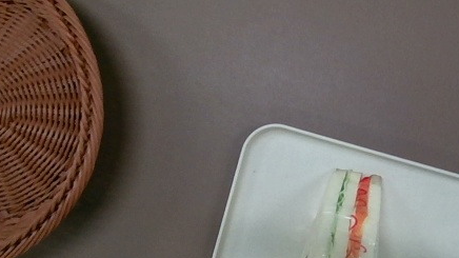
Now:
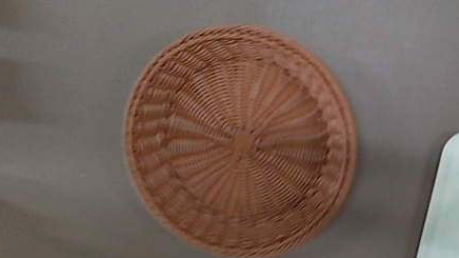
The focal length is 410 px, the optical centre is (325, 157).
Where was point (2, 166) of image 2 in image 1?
out of view
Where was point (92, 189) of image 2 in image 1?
out of view
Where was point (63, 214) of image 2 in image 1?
out of view
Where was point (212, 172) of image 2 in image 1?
out of view
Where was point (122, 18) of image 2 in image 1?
out of view
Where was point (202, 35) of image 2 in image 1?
out of view
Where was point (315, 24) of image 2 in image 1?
out of view
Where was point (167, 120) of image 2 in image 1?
out of view
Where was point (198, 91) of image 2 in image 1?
out of view
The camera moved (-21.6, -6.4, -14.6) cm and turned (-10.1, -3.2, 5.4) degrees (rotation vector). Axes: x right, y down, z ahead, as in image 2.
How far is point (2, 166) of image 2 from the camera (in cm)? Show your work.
Match in image 1: out of view, so can't triangulate
Depth by eye: about 58.9 cm
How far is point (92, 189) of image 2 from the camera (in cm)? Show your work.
Match in image 1: out of view, so can't triangulate
Depth by eye: about 58.7 cm
